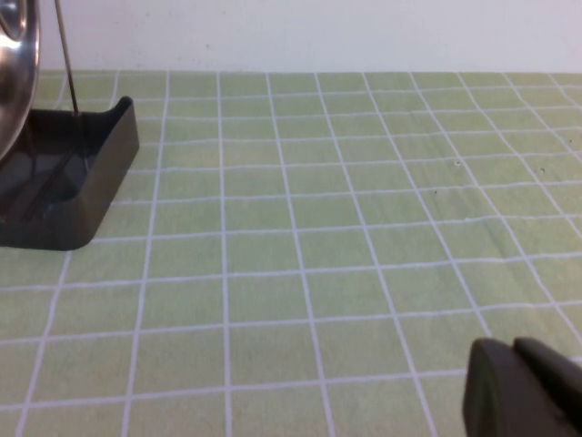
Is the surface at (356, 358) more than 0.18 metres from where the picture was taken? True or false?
True.

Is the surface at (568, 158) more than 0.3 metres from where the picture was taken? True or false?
True.

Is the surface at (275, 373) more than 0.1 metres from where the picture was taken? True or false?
True.

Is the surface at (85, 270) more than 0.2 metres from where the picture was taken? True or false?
True.

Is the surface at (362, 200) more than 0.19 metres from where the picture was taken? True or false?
True.

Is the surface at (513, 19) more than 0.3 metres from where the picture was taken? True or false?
True.

